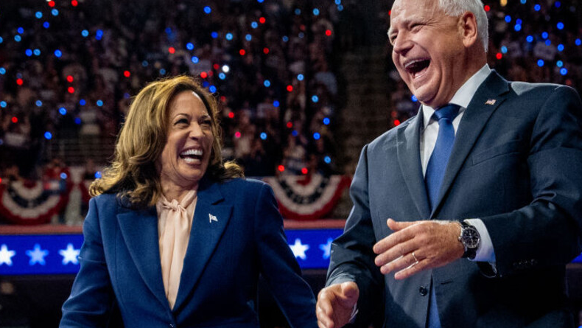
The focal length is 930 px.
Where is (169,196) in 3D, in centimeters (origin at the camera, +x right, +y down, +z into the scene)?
(-39, 10, 295)

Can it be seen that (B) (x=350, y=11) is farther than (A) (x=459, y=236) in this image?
Yes

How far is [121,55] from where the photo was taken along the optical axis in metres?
14.8

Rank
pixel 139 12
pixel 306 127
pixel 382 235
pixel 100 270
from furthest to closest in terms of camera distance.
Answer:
pixel 139 12 → pixel 306 127 → pixel 100 270 → pixel 382 235

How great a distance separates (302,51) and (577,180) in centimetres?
1314

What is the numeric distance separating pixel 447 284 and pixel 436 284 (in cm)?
3

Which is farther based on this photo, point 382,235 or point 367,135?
point 367,135

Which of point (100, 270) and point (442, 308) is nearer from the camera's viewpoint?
point (442, 308)

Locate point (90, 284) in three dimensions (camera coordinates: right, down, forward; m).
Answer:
(-0.61, 0.36, 2.81)

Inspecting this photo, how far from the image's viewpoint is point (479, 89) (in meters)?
2.21

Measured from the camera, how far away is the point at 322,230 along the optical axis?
11876mm

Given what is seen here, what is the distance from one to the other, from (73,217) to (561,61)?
7.75 metres

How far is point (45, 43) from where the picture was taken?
15.4 m

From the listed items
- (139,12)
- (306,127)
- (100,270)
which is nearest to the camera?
(100,270)

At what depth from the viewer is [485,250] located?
185cm

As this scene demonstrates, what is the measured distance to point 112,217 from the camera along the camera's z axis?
2887mm

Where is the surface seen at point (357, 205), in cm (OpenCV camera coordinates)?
(17, 11, 239)

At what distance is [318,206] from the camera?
38.9 ft

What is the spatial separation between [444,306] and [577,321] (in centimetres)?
1424

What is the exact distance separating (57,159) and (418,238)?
36.1 feet

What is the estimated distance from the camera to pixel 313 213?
38.9 ft

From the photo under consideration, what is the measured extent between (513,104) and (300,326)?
3.53 feet

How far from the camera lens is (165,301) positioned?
269 cm
